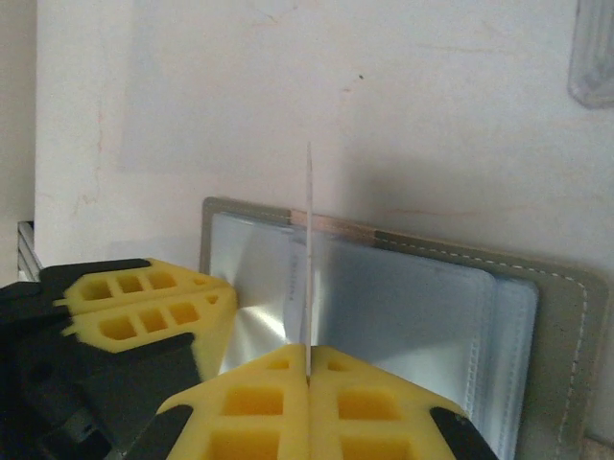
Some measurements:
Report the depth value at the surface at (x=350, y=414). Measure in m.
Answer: The surface at (x=350, y=414) sits 0.072 m from the camera.
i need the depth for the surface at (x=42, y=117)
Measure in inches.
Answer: The surface at (x=42, y=117) has a depth from the camera of 16.0 in.
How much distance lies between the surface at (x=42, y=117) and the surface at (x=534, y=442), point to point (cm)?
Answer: The straight-line distance between the surface at (x=42, y=117) and the surface at (x=534, y=442) is 49.6 cm.
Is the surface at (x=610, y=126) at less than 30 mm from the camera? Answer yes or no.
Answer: no
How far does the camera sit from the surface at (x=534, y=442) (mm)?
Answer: From the viewpoint of this photo, the surface at (x=534, y=442) is 94 mm away.
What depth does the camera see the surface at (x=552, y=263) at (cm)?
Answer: Measured from the camera, the surface at (x=552, y=263) is 9.0 cm away.
